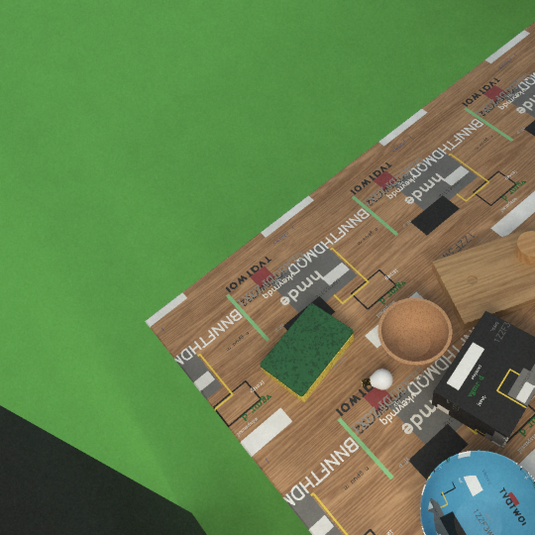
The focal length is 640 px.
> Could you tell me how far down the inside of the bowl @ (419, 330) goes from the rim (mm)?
40 millimetres
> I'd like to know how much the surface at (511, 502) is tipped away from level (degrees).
42 deg
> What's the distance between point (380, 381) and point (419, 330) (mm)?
97 millimetres
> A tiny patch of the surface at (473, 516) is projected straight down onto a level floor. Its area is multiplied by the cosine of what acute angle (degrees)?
0 deg
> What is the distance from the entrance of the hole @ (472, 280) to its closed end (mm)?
4 millimetres
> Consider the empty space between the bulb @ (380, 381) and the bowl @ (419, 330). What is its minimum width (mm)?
17 millimetres
